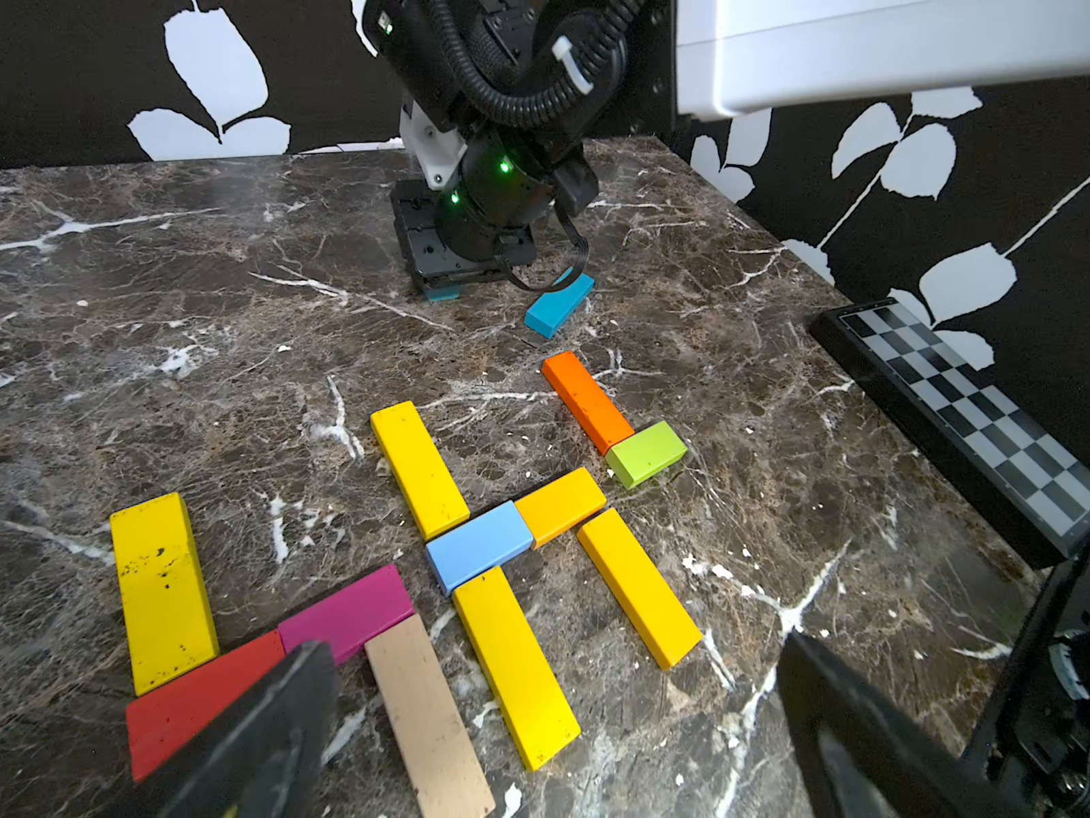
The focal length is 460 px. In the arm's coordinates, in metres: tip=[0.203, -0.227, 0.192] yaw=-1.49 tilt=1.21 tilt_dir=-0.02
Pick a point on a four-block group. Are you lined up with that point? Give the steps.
Four-block group: at (346, 613)
Where the gripper would land if lowered straight down: (462, 753)
Error right in the picture ≈ -0.067 m
Error up in the picture ≈ 0.055 m
Picture right, in the arm's axes = (cos(yaw), sin(yaw)) = (cos(-1.49), sin(-1.49)) = (0.081, -0.997)
Picture up, in the arm's axes = (-sin(yaw), cos(yaw)) = (0.997, 0.081)
Move = error right · picture right + error up · picture up = -0.067 · (0.081, -0.997) + 0.055 · (0.997, 0.081) = (0.049, 0.071) m
New position = tip + move = (0.203, -0.227) + (0.049, 0.071) = (0.252, -0.156) m
Distance to move = √(0.049² + 0.071²) = 0.086 m
Lined up (within 0.02 m)? 0.086 ≥ 0.02, so no
